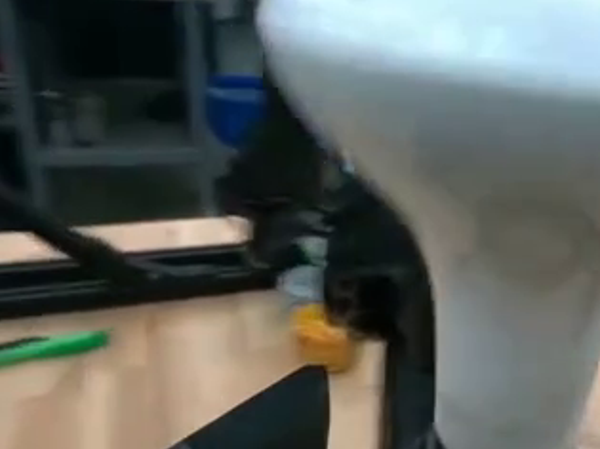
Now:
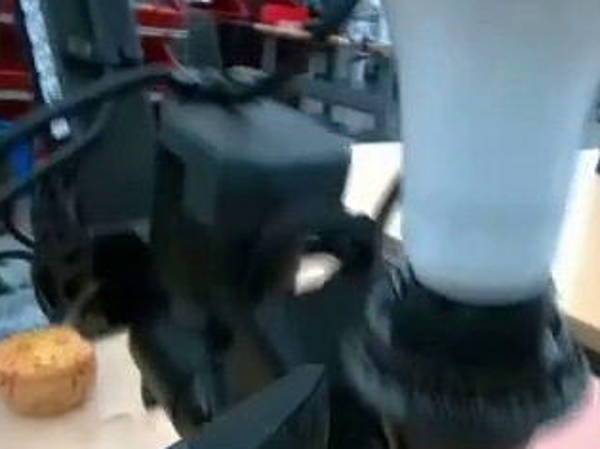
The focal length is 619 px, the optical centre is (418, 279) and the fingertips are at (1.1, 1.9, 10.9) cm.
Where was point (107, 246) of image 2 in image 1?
[370, 286]
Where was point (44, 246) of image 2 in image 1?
[331, 268]
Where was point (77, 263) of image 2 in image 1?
[348, 291]
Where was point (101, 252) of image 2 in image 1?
[365, 290]
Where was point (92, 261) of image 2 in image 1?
[357, 295]
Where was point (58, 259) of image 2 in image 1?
[336, 283]
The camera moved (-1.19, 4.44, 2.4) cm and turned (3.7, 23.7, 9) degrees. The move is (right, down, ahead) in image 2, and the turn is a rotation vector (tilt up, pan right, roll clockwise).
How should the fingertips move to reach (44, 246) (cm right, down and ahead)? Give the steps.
Match in image 1: (331, 268)
Lens distortion: small
Without the rotation = (331, 268) rotated by (-3.7, -23.7, -9) degrees = (39, 349)
Parallax in y = 349 − 246 = 103 px
Pixels from centre = 349 − 279 = 70 px
Depth = (focal length × move down − pixels from centre × move ahead) / parallax = (619 × 4.44 − 70 × 2.4) / 103 = (2748.36 − 168) / 103 = 2580.36 / 103 = 25.1 cm
Right of the camera = (x − centre x) × depth / focal length = (44 − 418) × 25.1 / 619 = -15.2 cm
Down from the camera = (y − centre y) × depth / focal length = (246 − 279) × 25.1 / 619 = -1.3 cm
Offset = (right, down, depth) − fingertips = (-15.2, -1.3, 25.1) − (1.1, 1.9, 10.9) = (-16.3, -3.2, 14.2) cm
If I closed now, would that point be between the fingertips? no
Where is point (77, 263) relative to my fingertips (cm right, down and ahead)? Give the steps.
Match in image 1: (348, 291)
Lens distortion: small
Without the rotation = (348, 291) rotated by (-3.7, -23.7, -9) degrees = (65, 371)
Parallax in y = 371 − 263 = 108 px
Pixels from centre = 371 − 279 = 92 px
Depth = (focal length × move down − pixels from centre × move ahead) / parallax = (619 × 4.44 − 92 × 2.4) / 108 = (2748.36 − 220.8) / 108 = 2527.56 / 108 = 23.4 cm
Right of the camera = (x − centre x) × depth / focal length = (77 − 418) × 23.4 / 619 = -12.9 cm
Down from the camera = (y − centre y) × depth / focal length = (263 − 279) × 23.4 / 619 = -0.6 cm
Offset = (right, down, depth) − fingertips = (-12.9, -0.6, 23.4) − (1.1, 1.9, 10.9) = (-14.0, -2.5, 12.5) cm
If I closed now, would that point be between the fingertips? no
